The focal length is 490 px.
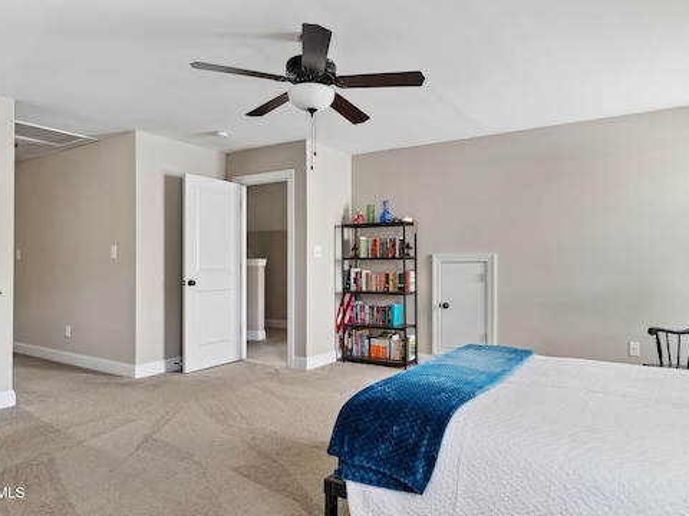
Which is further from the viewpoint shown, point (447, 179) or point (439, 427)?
point (447, 179)

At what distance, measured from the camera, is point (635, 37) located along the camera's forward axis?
2.60 m

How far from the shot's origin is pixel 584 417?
1499 millimetres

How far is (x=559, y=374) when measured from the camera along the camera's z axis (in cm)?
208

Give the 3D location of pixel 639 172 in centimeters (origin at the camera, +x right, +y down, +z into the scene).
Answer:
(244, -70, 388)

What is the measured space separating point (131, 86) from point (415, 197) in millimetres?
2775

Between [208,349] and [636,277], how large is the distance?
3.99 m

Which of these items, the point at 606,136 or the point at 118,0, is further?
the point at 606,136

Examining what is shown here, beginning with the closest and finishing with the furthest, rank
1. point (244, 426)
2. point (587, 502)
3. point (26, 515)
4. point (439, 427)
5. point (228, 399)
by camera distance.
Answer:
point (587, 502), point (439, 427), point (26, 515), point (244, 426), point (228, 399)

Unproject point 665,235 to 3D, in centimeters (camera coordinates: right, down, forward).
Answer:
(258, -18, 376)

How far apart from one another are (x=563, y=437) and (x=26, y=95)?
13.6 feet

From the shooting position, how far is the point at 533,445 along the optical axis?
1363mm

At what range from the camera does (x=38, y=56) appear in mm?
3046

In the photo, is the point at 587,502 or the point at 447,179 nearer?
the point at 587,502

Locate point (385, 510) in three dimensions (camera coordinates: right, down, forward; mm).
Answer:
(132, 807, 1545)

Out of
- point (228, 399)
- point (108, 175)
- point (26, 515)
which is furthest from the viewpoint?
point (108, 175)

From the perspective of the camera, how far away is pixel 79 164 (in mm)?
5113

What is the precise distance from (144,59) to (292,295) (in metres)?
2.54

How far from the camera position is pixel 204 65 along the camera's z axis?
241 centimetres

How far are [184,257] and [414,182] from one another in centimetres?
241

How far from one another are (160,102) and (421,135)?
2.31 m

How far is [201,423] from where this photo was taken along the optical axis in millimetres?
3269

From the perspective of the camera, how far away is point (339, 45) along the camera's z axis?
278 cm
